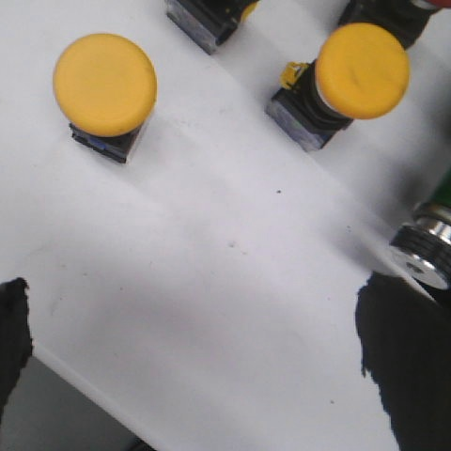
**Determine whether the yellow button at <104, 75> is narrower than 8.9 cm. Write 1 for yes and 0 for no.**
1

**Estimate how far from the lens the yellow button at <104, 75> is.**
17.1 cm.

